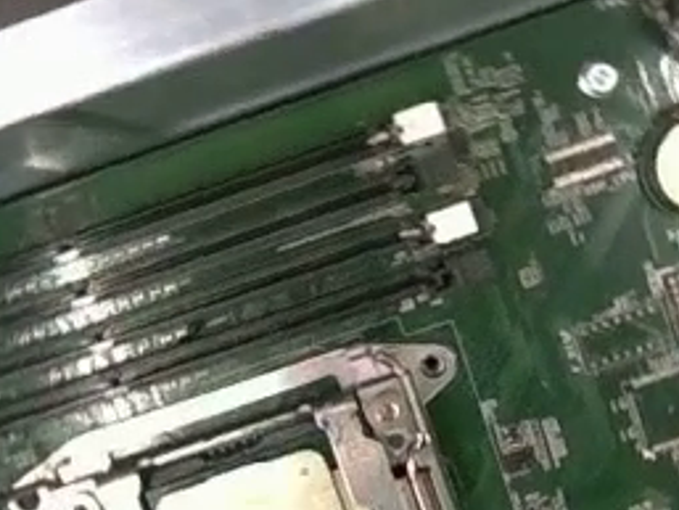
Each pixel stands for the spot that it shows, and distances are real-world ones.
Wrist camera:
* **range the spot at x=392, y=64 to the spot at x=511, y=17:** 27 mm
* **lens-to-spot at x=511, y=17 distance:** 222 mm
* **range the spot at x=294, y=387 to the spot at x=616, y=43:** 101 mm
